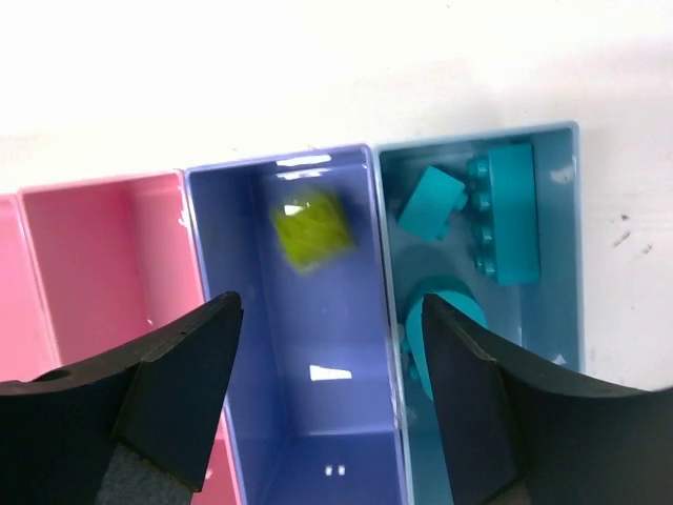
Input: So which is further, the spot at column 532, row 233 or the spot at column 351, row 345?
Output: the spot at column 351, row 345
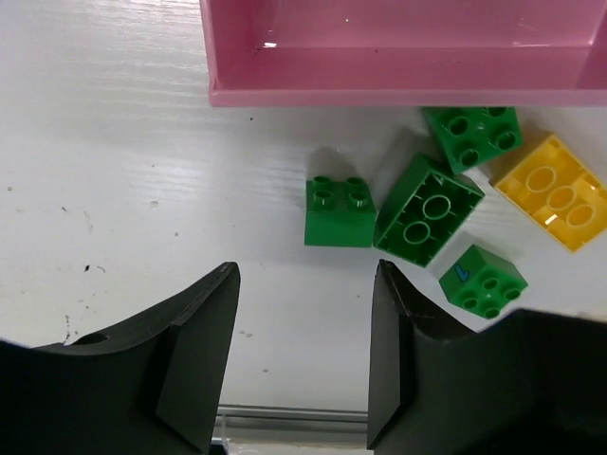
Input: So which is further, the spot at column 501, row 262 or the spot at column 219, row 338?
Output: the spot at column 501, row 262
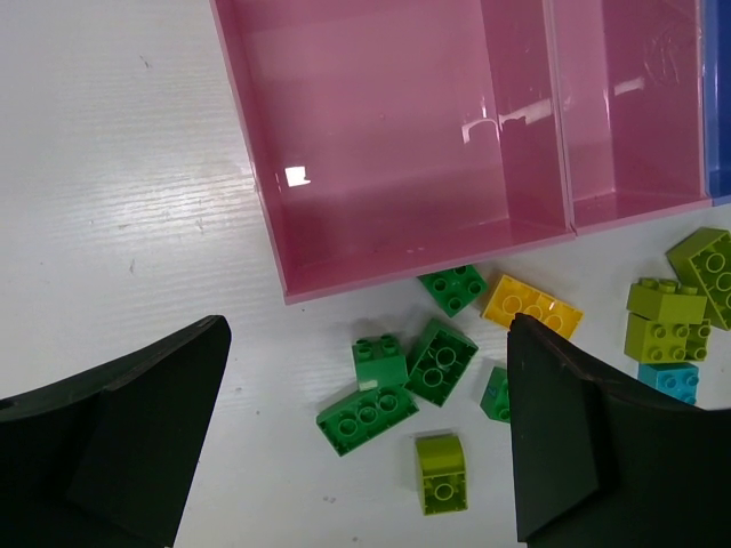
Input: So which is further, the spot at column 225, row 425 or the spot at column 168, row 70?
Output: the spot at column 225, row 425
